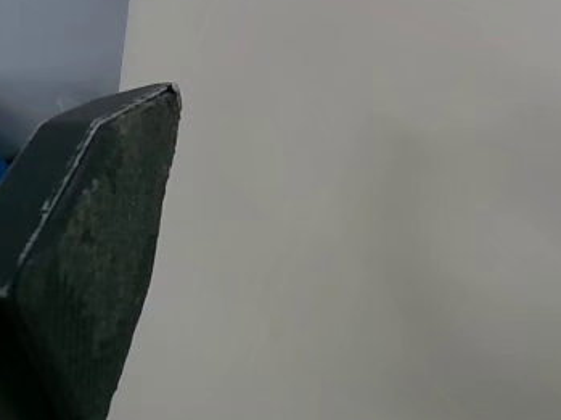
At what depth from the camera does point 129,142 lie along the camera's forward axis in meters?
0.081

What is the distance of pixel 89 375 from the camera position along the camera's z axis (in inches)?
2.82

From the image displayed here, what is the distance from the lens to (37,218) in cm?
6.3

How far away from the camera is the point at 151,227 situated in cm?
9.0

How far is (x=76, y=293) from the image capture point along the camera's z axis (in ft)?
0.222

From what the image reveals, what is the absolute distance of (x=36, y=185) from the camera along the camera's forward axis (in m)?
0.067

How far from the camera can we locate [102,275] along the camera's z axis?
2.87 inches
